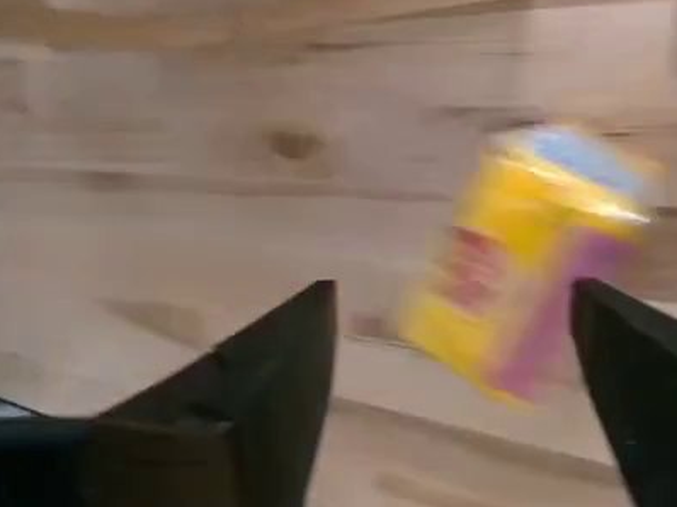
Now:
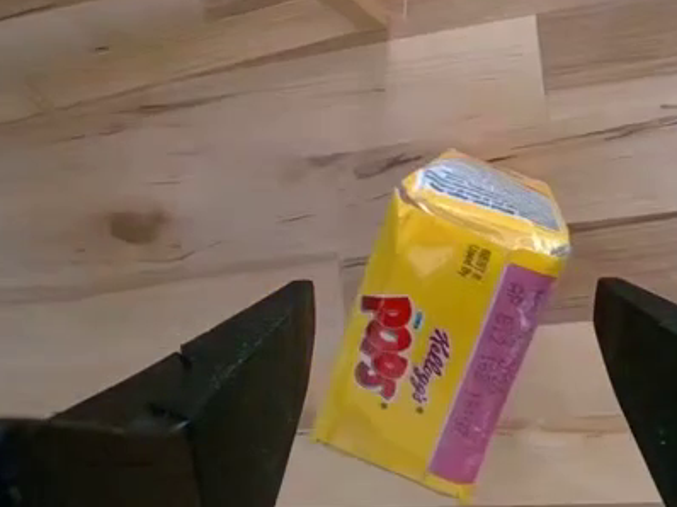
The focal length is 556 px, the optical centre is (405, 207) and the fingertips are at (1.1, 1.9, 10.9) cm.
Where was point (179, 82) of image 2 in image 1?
[346, 27]
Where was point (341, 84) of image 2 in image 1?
[483, 45]
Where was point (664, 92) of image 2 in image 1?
out of view
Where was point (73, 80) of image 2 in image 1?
[264, 16]
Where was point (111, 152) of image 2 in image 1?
[284, 80]
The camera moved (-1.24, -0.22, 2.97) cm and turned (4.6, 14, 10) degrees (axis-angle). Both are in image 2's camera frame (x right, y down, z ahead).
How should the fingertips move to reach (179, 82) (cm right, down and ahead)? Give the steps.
Same point in image 1: (346, 27)
Lens distortion: small
Corrected for the turn = (346, 27) rotated by (-4.6, -14, -10) degrees = (177, 91)
Parallax in y = 91 − 82 = 9 px, too small to triangulate
Estimated depth ≈ 25.8 cm
Right of the camera ≈ -10.6 cm
Down from the camera ≈ -5.9 cm
From the fingertips = (right, down, depth) − fingertips = (-10.6, -5.9, 25.8) − (1.1, 1.9, 10.9) = (-11.7, -7.8, 14.9) cm
Between the fingers? no
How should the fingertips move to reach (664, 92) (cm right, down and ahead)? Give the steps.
Same point in image 1: out of view, so can't triangulate
Estimated depth ≈ 22.2 cm
Right of the camera = (x − centre x) × depth / focal length = (664 − 405) × 22.2 / 556 = 10.3 cm
Down from the camera = (y − centre y) × depth / focal length = (92 − 207) × 22.2 / 556 = -4.6 cm
From the fingertips = (right, down, depth) − fingertips = (10.3, -4.6, 22.2) − (1.1, 1.9, 10.9) = (9.2, -6.5, 11.3) cm
Between the fingers? no
